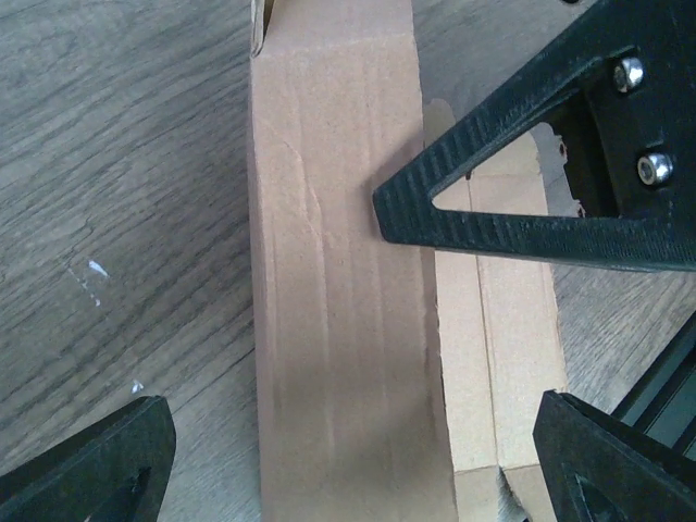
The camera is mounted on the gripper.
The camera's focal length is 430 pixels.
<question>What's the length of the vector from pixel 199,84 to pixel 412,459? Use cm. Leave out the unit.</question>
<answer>22.9</answer>
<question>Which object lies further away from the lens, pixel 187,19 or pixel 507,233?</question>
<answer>pixel 187,19</answer>
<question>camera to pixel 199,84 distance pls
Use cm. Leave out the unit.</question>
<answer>24.4</answer>
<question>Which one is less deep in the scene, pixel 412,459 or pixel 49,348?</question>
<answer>pixel 412,459</answer>
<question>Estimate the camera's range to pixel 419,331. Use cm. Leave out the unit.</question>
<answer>11.4</answer>
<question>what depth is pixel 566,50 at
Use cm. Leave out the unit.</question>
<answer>9.3</answer>
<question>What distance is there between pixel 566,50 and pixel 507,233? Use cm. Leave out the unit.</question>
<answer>4.2</answer>
